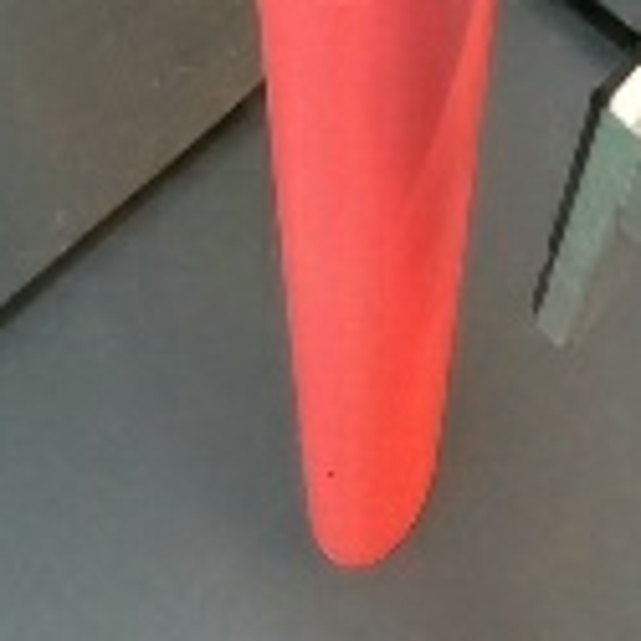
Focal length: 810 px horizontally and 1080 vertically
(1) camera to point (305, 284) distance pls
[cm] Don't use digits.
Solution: fifteen centimetres
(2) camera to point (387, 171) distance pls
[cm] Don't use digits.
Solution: twelve centimetres
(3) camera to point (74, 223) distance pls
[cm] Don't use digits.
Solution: twenty-six centimetres
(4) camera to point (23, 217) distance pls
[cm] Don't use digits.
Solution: twenty-six centimetres
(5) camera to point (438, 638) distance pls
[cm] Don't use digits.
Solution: twenty-two centimetres
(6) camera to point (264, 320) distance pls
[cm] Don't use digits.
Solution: twenty-six centimetres
